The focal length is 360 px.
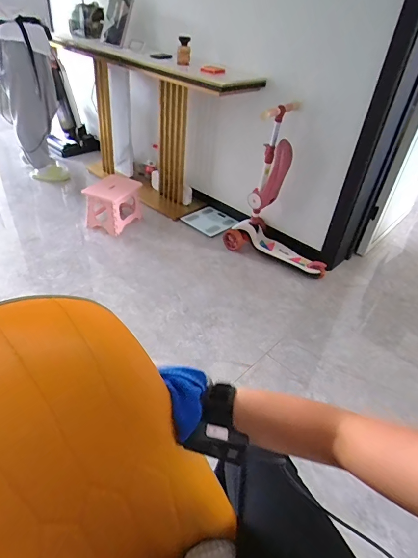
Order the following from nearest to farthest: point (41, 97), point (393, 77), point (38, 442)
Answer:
point (38, 442), point (393, 77), point (41, 97)

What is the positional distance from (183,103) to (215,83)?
0.239m

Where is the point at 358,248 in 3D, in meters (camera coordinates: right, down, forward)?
(0.859, -0.176, 2.095)

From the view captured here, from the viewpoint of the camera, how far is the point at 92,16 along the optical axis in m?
2.230

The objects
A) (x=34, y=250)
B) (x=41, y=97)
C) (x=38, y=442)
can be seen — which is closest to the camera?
(x=38, y=442)

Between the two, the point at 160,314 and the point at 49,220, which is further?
the point at 49,220

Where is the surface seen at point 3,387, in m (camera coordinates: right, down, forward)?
(-0.158, 0.083, 0.279)

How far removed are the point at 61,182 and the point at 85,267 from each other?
3.556ft

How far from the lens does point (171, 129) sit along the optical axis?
216.4 centimetres

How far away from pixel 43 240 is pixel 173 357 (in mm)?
1023

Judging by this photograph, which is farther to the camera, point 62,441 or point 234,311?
point 234,311

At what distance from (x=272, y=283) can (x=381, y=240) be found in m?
0.757

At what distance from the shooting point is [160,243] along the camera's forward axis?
79.08 inches

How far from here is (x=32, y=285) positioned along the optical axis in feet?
5.445

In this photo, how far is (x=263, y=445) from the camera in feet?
1.393

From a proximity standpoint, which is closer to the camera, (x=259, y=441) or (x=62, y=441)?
(x=62, y=441)

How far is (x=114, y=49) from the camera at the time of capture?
6.992 ft

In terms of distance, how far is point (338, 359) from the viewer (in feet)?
4.701

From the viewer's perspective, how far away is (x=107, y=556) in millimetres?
431

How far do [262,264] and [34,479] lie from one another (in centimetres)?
160.3

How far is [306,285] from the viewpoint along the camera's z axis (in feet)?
5.929

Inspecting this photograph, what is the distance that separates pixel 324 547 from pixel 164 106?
215.1 cm

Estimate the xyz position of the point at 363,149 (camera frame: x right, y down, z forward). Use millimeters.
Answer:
(698, -585, 1642)
